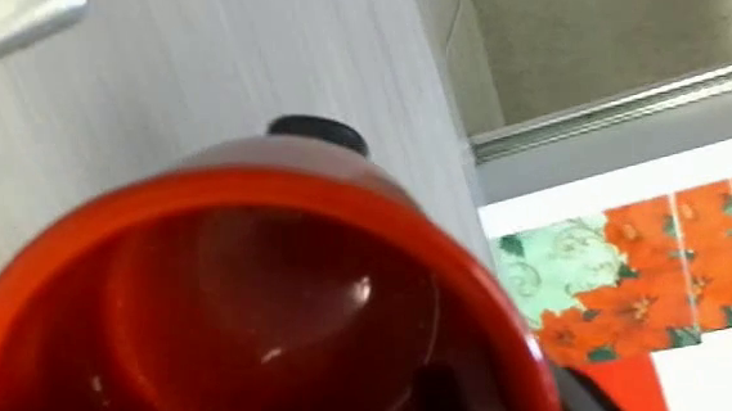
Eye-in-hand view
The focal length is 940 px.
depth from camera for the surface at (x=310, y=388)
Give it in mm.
around 206 mm
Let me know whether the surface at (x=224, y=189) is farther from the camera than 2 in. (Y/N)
Y
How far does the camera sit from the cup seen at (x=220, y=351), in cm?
around 20.5 cm
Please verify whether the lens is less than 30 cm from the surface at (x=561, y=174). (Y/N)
N
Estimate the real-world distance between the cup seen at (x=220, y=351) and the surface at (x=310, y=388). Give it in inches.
around 0.9 in
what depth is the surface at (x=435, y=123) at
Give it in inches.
around 13.9 in
